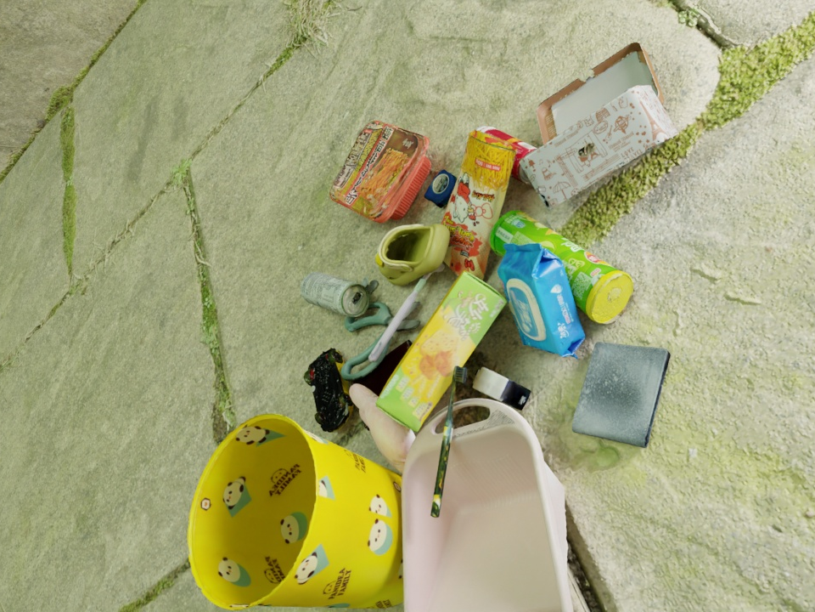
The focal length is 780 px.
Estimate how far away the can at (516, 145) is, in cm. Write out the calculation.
Edge pixels: (477, 128), (527, 154)
Actual size across the line of sight ≈ 8.5 cm
Apparent size = √((527 - 477)² + (154 - 128)²) = 56 px
Depth = focal length · actual size / apparent size = 780 · 8.5 / 56 = 118.4 cm
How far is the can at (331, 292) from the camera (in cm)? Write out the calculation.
Edge pixels: (300, 285), (369, 303)
Actual size across the line of sight ≈ 11.9 cm
Apparent size = √((369 - 300)² + (303 - 285)²) = 71 px
Depth = focal length · actual size / apparent size = 780 · 11.9 / 71 = 130.7 cm
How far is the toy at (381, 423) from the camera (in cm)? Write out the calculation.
Edge pixels: (348, 392), (407, 453)
Actual size across the line of sight ≈ 11.9 cm
Apparent size = √((407 - 348)² + (453 - 392)²) = 85 px
Depth = focal length · actual size / apparent size = 780 · 11.9 / 85 = 109.2 cm
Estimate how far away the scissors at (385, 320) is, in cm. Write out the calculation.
Edge pixels: (341, 375), (419, 302)
Actual size across the line of sight ≈ 17.0 cm
Apparent size = √((419 - 341)² + (375 - 302)²) = 107 px
Depth = focal length · actual size / apparent size = 780 · 17.0 / 107 = 123.9 cm
